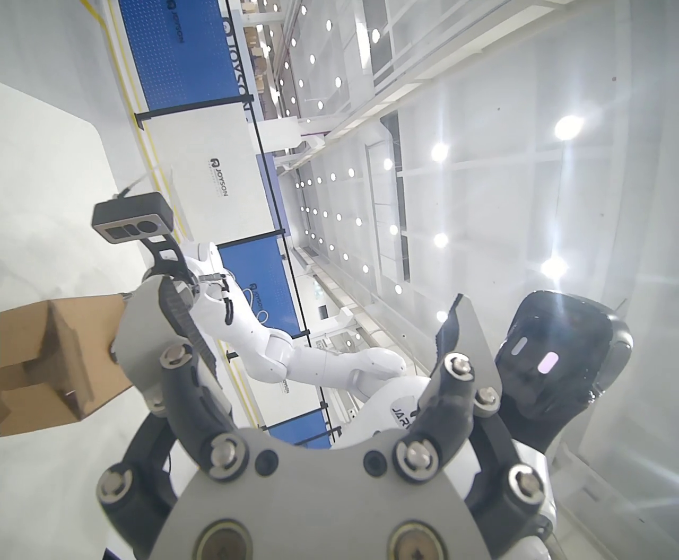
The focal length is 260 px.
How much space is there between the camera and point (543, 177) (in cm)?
309.5

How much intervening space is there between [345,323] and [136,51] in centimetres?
614.3

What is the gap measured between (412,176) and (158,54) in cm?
432.9

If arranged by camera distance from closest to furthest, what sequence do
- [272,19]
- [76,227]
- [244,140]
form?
[76,227]
[244,140]
[272,19]

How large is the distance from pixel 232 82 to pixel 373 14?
3940 millimetres

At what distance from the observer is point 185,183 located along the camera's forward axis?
2.660 metres

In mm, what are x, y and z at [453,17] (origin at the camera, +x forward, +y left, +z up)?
(3143, -1755, 3636)

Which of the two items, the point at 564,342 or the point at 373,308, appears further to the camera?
the point at 373,308

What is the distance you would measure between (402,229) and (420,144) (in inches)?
68.43

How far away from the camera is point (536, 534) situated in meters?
0.282

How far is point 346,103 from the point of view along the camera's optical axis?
5518 mm

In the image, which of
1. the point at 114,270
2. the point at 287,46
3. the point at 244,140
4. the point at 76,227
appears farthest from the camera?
the point at 287,46

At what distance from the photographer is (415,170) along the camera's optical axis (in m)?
4.859

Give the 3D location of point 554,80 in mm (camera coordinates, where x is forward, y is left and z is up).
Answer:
(2677, -2703, 2394)

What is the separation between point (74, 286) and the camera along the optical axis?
37.7 cm

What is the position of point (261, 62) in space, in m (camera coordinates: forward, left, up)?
(5.972, 1.541, 5.472)

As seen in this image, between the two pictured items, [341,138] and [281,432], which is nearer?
[281,432]

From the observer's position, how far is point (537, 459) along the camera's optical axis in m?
0.359

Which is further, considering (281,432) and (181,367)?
(281,432)

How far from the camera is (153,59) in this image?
2.259m

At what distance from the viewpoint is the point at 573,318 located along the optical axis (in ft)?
1.220

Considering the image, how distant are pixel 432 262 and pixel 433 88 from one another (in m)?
3.026

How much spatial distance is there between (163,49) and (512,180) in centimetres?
443.1
